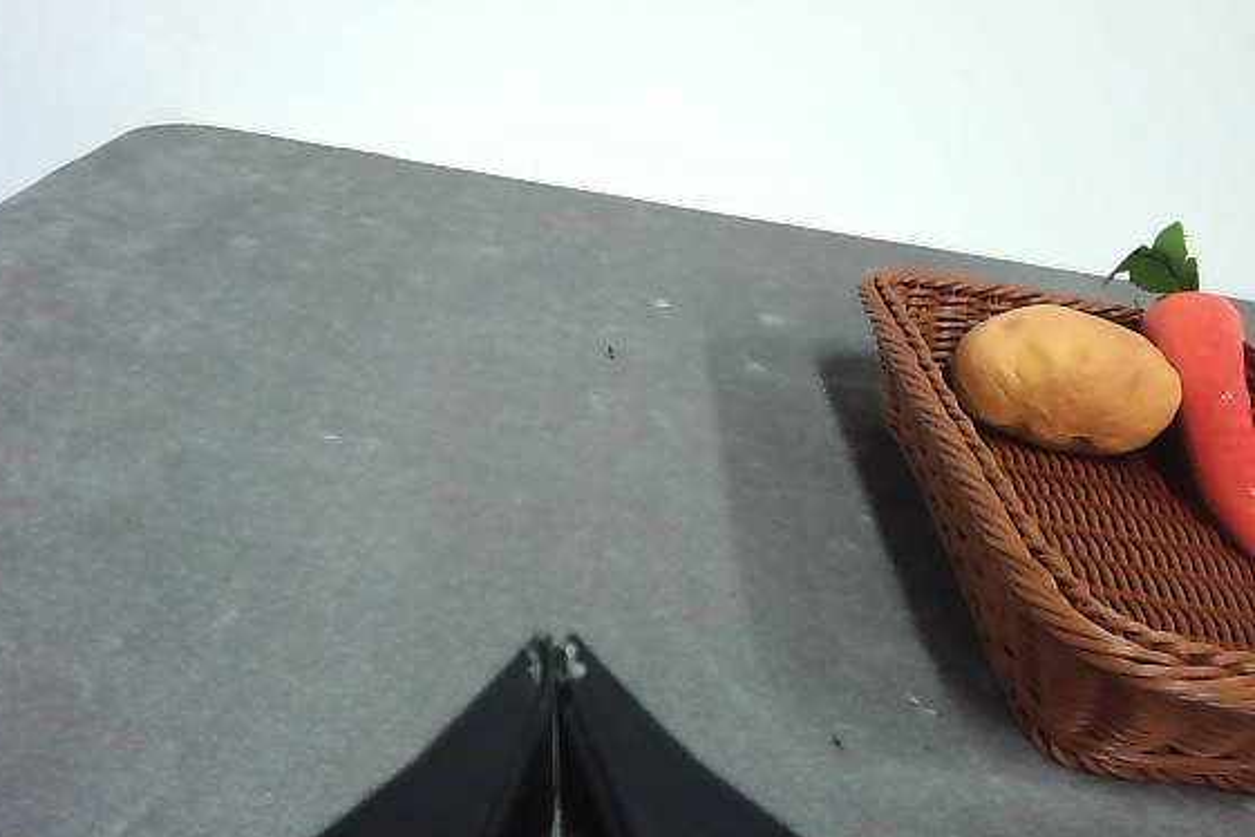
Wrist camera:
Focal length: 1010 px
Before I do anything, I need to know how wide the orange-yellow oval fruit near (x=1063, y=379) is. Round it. 6 cm.
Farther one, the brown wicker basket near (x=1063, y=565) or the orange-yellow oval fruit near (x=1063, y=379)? The orange-yellow oval fruit.
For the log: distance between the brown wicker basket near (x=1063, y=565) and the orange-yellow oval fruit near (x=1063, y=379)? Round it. 19 cm.
